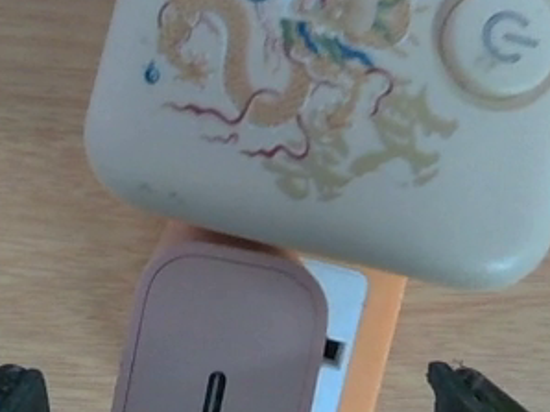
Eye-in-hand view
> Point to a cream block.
column 353, row 19
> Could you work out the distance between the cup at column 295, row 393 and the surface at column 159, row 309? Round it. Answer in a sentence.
This photo doesn't show any cup.
